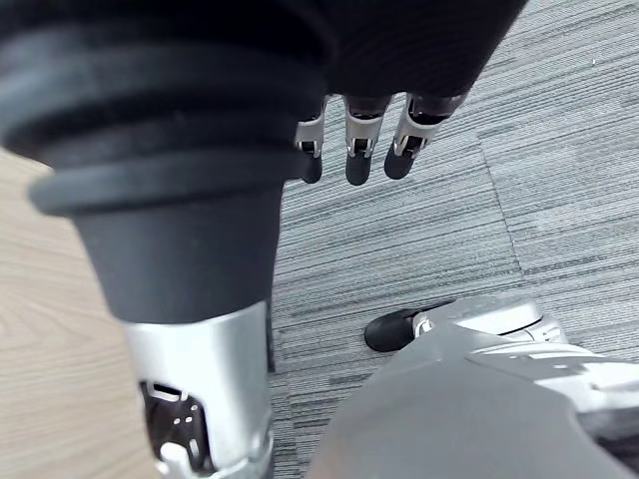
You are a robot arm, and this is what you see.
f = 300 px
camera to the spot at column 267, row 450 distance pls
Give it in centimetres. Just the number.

7.0

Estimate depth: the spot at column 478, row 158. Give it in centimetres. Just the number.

58.5

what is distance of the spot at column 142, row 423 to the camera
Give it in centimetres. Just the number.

40.3

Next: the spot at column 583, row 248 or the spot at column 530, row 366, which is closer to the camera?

spot at column 530, row 366

